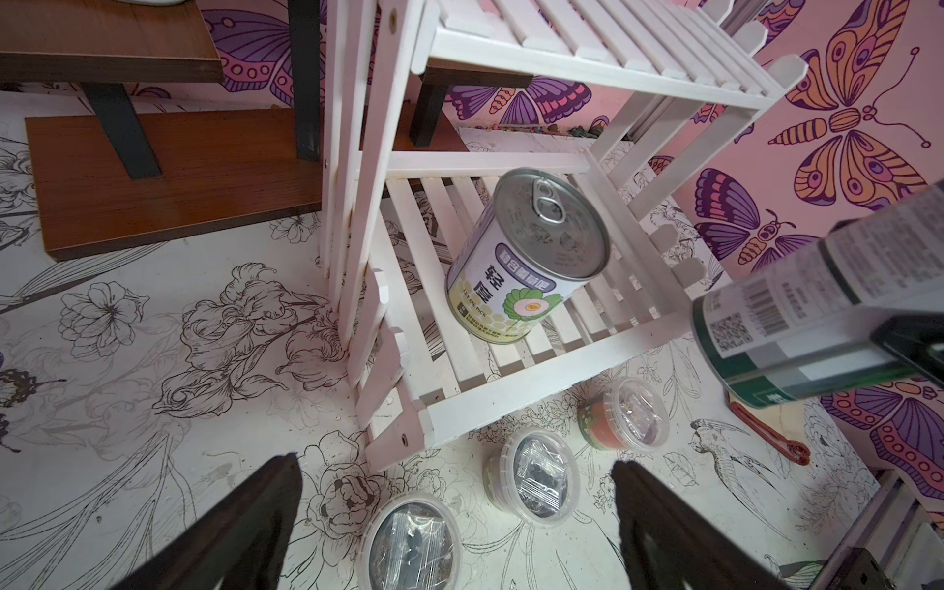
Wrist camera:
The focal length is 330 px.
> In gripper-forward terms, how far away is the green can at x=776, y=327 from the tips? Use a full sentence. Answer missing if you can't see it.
The green can at x=776, y=327 lies ahead of the gripper tips, along the gripper axis, by 8.6 centimetres.
